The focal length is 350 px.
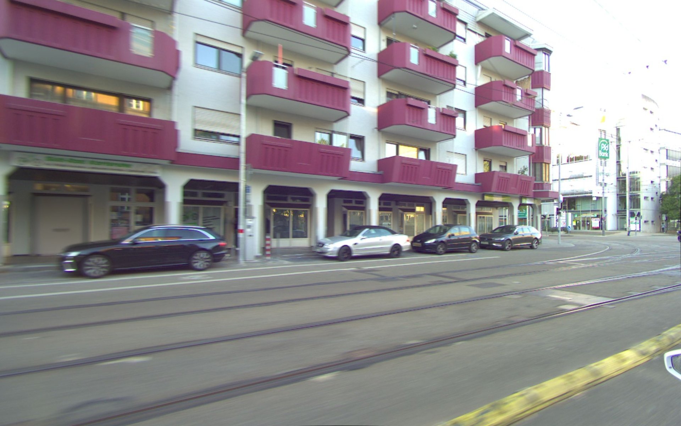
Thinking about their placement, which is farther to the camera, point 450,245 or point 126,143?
point 450,245

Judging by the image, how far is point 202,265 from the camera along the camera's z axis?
1153cm

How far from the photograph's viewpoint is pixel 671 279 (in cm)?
934

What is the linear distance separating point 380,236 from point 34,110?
1243 centimetres

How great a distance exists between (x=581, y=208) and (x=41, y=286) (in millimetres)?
84691

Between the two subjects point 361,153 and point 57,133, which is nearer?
point 57,133

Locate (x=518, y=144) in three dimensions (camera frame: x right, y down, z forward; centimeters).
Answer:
(1164, -456, 2321)

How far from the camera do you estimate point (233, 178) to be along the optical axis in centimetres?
1448

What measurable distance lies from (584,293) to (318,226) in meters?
11.3

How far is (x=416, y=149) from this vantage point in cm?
2059

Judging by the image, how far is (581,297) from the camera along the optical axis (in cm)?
703

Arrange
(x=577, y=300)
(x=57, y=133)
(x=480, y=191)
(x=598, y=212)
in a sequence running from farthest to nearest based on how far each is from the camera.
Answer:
1. (x=598, y=212)
2. (x=480, y=191)
3. (x=57, y=133)
4. (x=577, y=300)

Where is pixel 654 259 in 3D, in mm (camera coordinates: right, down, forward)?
(12792, 1730, 14324)

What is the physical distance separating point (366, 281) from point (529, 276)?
4.62m

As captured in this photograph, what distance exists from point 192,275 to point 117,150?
4.83m

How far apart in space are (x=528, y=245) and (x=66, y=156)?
2412 centimetres

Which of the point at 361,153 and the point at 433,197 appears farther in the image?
the point at 433,197

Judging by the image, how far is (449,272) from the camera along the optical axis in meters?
10.5

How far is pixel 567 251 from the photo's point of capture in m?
18.4

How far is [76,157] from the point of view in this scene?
455 inches

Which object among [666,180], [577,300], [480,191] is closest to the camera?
[577,300]

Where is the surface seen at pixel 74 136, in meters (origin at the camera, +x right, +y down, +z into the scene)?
(-8.14, -2.29, 10.58)

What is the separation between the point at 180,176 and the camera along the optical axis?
1337 centimetres
